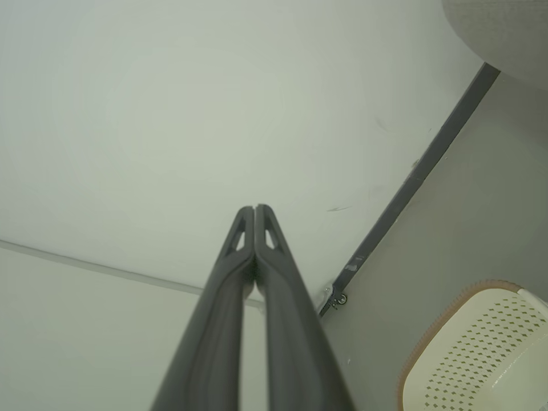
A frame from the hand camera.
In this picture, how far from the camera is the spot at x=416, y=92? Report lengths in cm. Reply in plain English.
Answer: 73cm, roughly.
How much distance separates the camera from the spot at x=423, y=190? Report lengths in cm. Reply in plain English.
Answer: Roughly 85cm from the viewpoint.
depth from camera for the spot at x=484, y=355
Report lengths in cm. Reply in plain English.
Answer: The depth is 51cm.
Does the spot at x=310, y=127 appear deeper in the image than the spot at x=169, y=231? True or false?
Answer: False.
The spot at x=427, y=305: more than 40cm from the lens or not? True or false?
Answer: True.
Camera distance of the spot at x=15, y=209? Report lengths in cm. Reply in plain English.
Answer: It's 83cm away.
